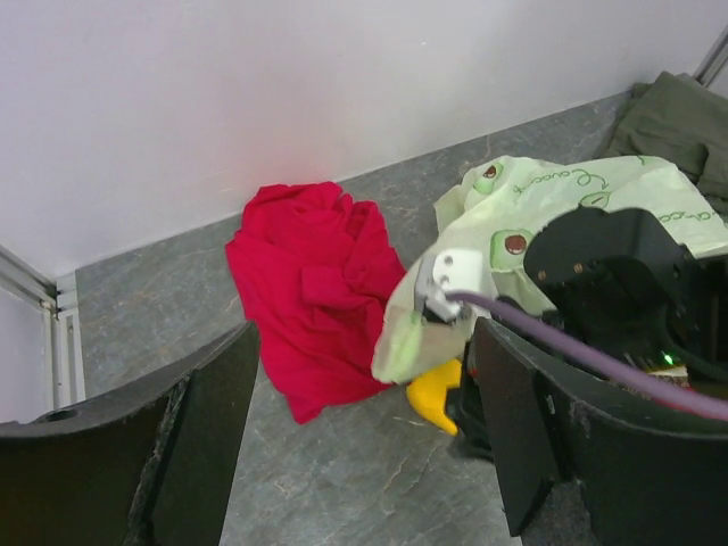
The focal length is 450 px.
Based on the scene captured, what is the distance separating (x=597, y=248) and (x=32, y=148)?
0.57m

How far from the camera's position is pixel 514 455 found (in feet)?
0.35

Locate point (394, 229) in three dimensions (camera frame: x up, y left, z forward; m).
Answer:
(0.067, -0.035, 0.663)

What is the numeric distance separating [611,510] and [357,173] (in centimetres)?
68.5

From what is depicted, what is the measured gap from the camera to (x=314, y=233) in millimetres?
629

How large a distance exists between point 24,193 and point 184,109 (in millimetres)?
220

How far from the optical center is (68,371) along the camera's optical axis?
570 mm

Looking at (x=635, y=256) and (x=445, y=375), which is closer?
(x=635, y=256)

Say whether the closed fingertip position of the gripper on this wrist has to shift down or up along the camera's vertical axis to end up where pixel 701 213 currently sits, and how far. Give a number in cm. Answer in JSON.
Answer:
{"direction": "up", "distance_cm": 7.6}

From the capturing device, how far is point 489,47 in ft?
2.01

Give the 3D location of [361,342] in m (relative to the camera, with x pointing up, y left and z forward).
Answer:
(-0.084, 0.012, 0.548)

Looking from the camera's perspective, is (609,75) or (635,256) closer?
(635,256)

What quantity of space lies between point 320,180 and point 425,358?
1.391 feet

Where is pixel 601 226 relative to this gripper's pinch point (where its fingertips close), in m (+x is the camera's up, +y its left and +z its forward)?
(0.044, -0.126, 0.089)

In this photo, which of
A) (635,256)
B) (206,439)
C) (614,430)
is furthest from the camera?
(635,256)

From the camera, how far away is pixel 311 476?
50.0 centimetres

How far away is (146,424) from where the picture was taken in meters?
0.07

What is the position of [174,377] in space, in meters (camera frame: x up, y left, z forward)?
(-0.021, 0.041, 0.093)

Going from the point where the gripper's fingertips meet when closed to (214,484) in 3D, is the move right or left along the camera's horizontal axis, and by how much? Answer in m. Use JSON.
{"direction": "left", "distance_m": 0.036}

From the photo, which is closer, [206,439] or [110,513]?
[110,513]

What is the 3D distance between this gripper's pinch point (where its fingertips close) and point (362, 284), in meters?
0.42

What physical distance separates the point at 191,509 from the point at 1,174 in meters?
0.58

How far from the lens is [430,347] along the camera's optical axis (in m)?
0.34

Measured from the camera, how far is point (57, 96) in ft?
1.50

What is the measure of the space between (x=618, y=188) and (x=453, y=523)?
0.39 m

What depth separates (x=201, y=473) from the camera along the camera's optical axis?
0.10 metres

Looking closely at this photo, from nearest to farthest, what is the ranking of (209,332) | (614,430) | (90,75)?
1. (614,430)
2. (90,75)
3. (209,332)
